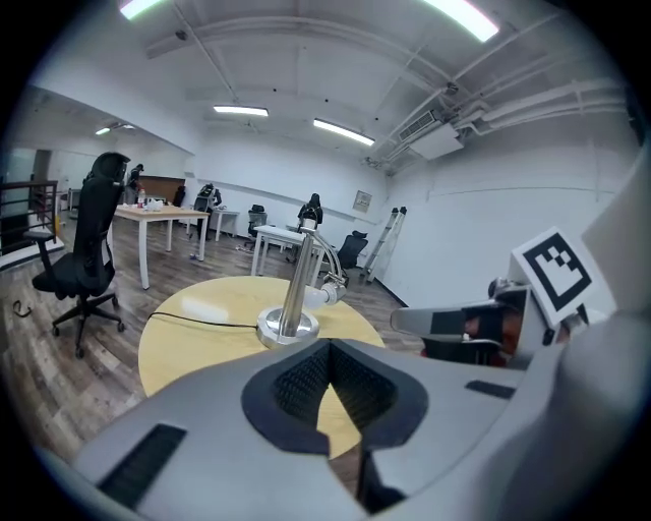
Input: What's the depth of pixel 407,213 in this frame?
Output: 317 cm.
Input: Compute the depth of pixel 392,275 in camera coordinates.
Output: 330 cm.
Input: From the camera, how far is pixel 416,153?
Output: 281 cm.
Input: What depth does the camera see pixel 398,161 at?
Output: 340 cm.
